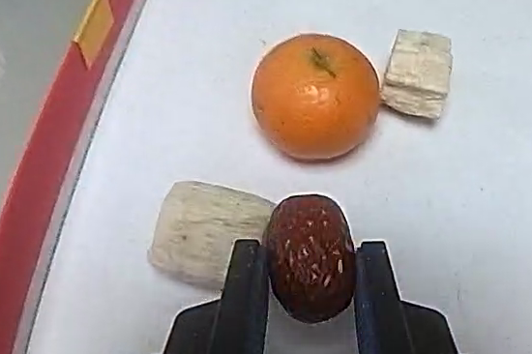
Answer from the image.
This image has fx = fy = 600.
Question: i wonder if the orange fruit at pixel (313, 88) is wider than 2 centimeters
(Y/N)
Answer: Y

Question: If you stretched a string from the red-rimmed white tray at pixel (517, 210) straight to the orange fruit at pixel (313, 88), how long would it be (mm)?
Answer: 70 millimeters

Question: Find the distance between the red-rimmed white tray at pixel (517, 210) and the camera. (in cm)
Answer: 16.4 centimeters

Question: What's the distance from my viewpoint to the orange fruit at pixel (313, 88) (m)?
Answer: 0.153 meters

